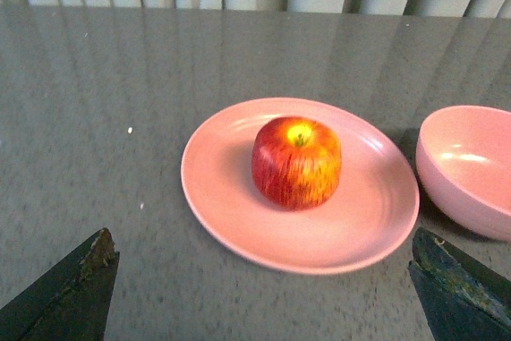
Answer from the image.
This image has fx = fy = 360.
Tell me the distance from the viewpoint to the apple. (in mm) Roughly is fine. -> around 257 mm
What is the separation between the fingertips and the bowl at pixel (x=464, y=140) (mm)? Roughly is fine. -> around 320 mm
In the wrist cam, what up/down offset separates the end effector's pointing axis from the plate at pixel (x=343, y=235) (mm)? Roughly is fine. -> 124 mm down
What forward advance puts the fingertips level with the plate at pixel (x=343, y=235) (mm)? Roughly is fine. -> around 135 mm
